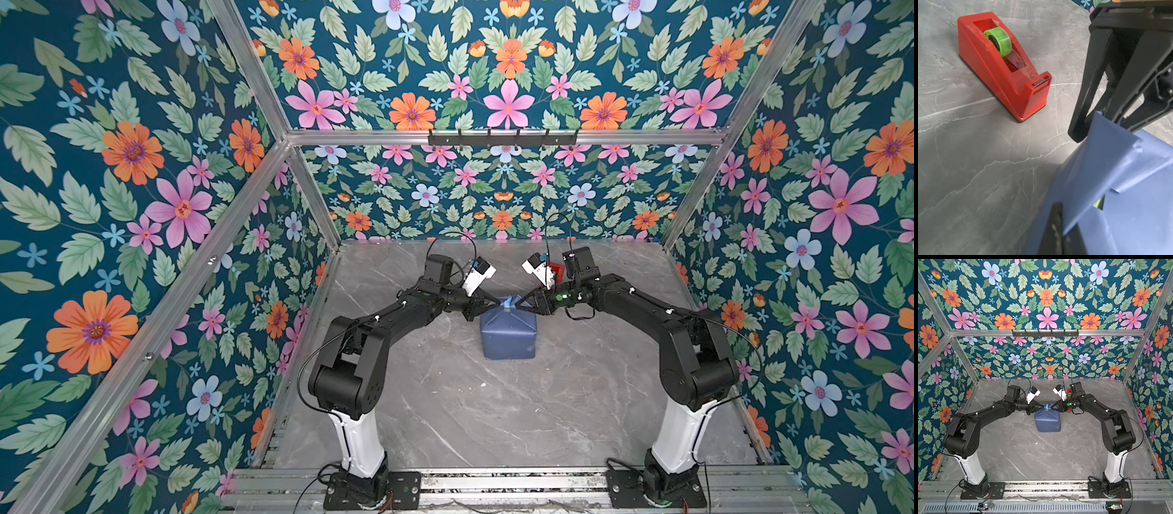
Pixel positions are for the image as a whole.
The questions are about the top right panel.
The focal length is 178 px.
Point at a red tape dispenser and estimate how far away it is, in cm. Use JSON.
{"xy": [1001, 65], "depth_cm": 24.2}
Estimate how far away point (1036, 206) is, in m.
0.22
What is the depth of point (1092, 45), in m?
0.15
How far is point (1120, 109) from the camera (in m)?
0.12
